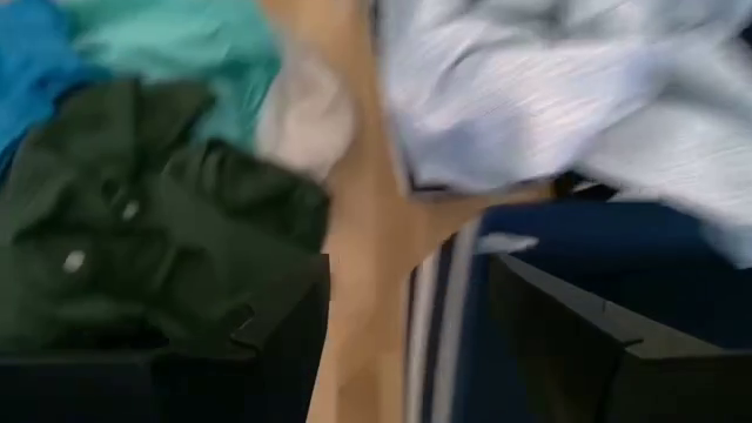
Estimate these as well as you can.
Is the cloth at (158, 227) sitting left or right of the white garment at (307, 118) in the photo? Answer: Left.
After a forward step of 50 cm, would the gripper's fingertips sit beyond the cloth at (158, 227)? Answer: Yes.
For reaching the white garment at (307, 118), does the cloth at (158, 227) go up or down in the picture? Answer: Up.
